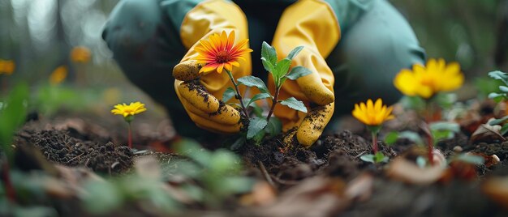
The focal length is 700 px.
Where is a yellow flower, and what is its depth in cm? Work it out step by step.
Location: (429, 78)
Edge pixels: (393, 83), (462, 74)
Size in the image = √((462 - 393)² + (83 - 74)²) = 70 px
True size ≈ 8.1 cm
Distance = focal length · true size / size in the image = 700 · 8.1 / 70 = 81.0 cm
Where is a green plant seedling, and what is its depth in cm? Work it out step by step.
Location: (278, 80)
Edge pixels: (249, 138), (296, 47)
Size in the image = √((296 - 249)² + (138 - 47)²) = 102 px
True size ≈ 14.5 cm
Distance = focal length · true size / size in the image = 700 · 14.5 / 102 = 99.5 cm
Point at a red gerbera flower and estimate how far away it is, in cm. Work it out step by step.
Location: (221, 53)
Edge pixels: (195, 58), (251, 49)
Size in the image = √((251 - 195)² + (58 - 49)²) = 57 px
True size ≈ 7.7 cm
Distance = focal length · true size / size in the image = 700 · 7.7 / 57 = 94.6 cm
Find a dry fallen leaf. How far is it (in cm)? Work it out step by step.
Location: (413, 172)
Edge pixels: (387, 169), (441, 176)
Size in the image = √((441 - 387)² + (176 - 169)²) = 54 px
True size ≈ 5.8 cm
Distance = focal length · true size / size in the image = 700 · 5.8 / 54 = 75.2 cm
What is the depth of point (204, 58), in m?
0.952
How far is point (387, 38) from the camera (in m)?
1.251
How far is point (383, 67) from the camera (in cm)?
124.6
